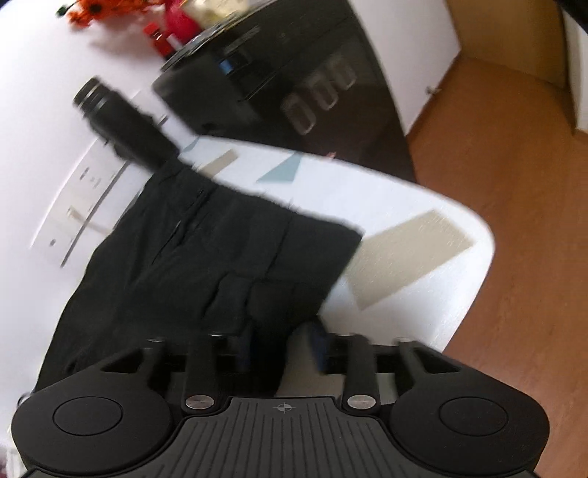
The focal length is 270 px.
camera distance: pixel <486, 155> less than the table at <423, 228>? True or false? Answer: False
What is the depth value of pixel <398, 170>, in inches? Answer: The depth is 23.0 in.
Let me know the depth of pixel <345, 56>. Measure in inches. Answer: Depth: 14.1 in.
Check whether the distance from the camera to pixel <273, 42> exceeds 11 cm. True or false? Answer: True
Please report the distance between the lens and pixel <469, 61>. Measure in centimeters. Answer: Estimated at 118.0 cm.
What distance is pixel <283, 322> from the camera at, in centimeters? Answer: Maybe 16.7 cm.
